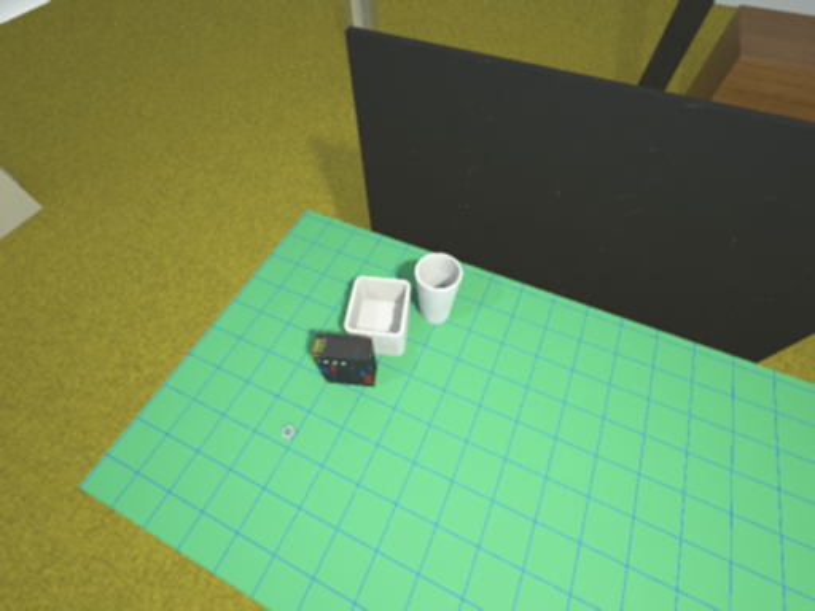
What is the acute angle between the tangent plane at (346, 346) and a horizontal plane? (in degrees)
0 deg.
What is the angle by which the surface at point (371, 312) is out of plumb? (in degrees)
90 deg.
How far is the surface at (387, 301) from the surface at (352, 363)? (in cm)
17 cm.
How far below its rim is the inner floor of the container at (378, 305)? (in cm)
6 cm.
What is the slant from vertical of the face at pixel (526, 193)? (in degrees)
0 deg.
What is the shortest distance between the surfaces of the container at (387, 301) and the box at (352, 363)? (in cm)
2 cm.
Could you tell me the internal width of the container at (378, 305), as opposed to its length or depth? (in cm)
8 cm.
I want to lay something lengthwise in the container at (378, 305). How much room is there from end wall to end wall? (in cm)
9 cm.
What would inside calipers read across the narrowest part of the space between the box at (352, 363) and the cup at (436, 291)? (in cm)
10 cm.
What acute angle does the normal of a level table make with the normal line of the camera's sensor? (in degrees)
32 deg.
